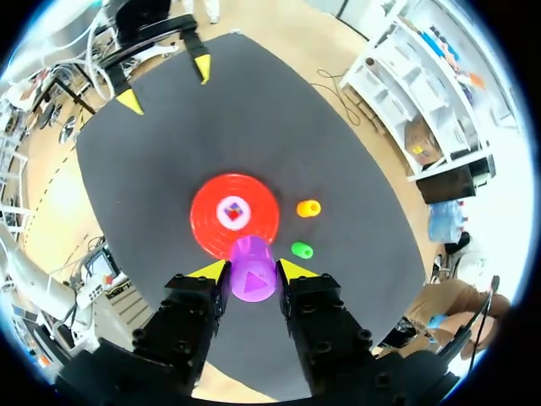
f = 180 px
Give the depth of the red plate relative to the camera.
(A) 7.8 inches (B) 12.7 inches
(B)
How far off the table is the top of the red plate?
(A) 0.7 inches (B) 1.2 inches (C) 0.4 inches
(B)
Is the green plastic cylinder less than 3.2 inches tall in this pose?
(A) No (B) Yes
(B)
